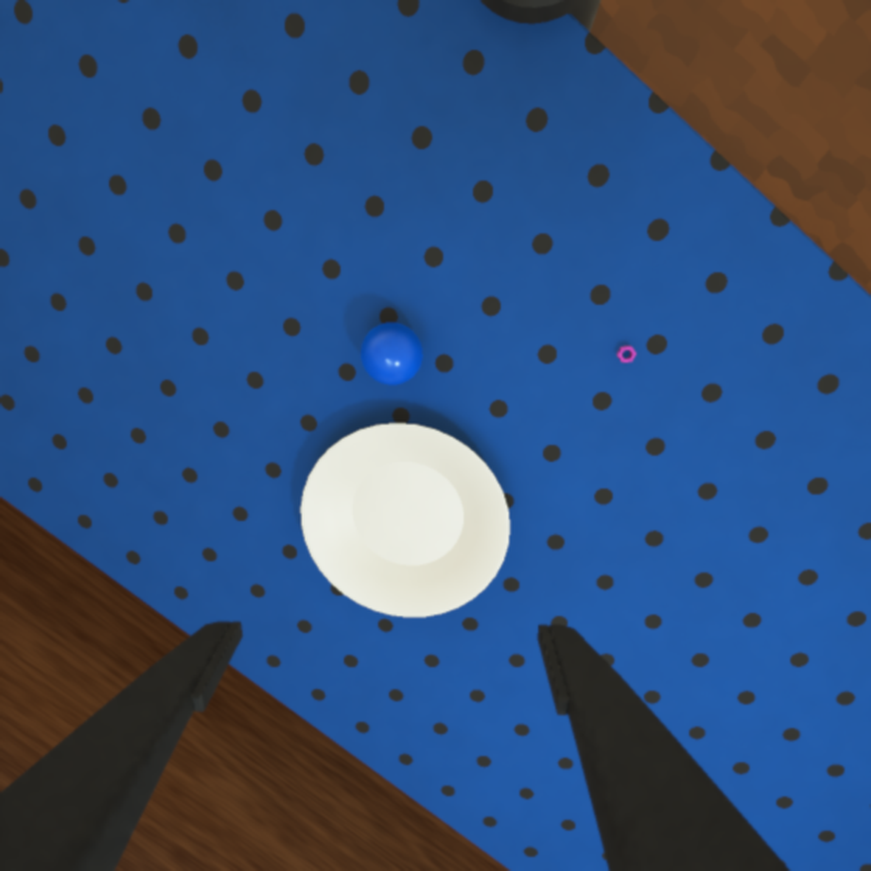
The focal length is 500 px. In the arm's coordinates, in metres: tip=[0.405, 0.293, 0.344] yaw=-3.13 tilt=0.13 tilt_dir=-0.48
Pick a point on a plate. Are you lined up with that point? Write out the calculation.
Plate: at (405, 520)
Going straight down, the gripper lands at: (462, 402)
Gap right in the picture ≈ -0.040 m
Gap up in the picture ≈ -0.091 m
Picture right, in the arm's axes = (cos(yaw), sin(yaw)) = (cos(-3.13), sin(-3.13)) = (-1.000, -0.012)
Picture up, in the arm's axes = (-sin(yaw), cos(yaw)) = (0.012, -1.000)
Move = gap right * picture right + gap up * picture up = -0.040 * (-1.000, -0.012) + (-0.091) * (0.012, -1.000) = (0.039, 0.091) m
New position = tip + move = (0.405, 0.293) + (0.039, 0.091) = (0.444, 0.384) m
Distance to move = sqrt(0.039^2 + 0.091^2) = 0.099 m
Lined up (within 0.02 m)? 0.099 >= 0.02, so no
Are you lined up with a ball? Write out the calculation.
Ball: at (391, 353)
Going straight down, the gripper lands at: (462, 402)
Gap right in the picture ≈ -0.043 m
Gap up in the picture ≈ 0.037 m
Picture right, in the arm's axes = (cos(yaw), sin(yaw)) = (cos(-3.13), sin(-3.13)) = (-1.000, -0.012)
Picture up, in the arm's axes = (-sin(yaw), cos(yaw)) = (0.012, -1.000)
Move = gap right * picture right + gap up * picture up = -0.043 * (-1.000, -0.012) + 0.037 * (0.012, -1.000) = (0.043, -0.036) m
New position = tip + move = (0.405, 0.293) + (0.043, -0.036) = (0.448, 0.257) m
Distance to move = sqrt(0.043^2 + (-0.036)^2) = 0.056 m
Lined up (within 0.02 m)? 0.056 >= 0.02, so no
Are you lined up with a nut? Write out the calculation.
Nut: at (629, 358)
Going straight down, the gripper lands at: (462, 402)
Gap right in the picture ≈ 0.106 m
Gap up in the picture ≈ 0.034 m
Picture right, in the arm's axes = (cos(yaw), sin(yaw)) = (cos(-3.13), sin(-3.13)) = (-1.000, -0.012)
Picture up, in the arm's axes = (-sin(yaw), cos(yaw)) = (0.012, -1.000)
Move = gap right * picture right + gap up * picture up = 0.106 * (-1.000, -0.012) + 0.034 * (0.012, -1.000) = (-0.106, -0.035) m
New position = tip + move = (0.405, 0.293) + (-0.106, -0.035) = (0.299, 0.258) m
Distance to move = sqrt((-0.106)^2 + (-0.035)^2) = 0.112 m
Lined up (within 0.02 m)? 0.112 >= 0.02, so no
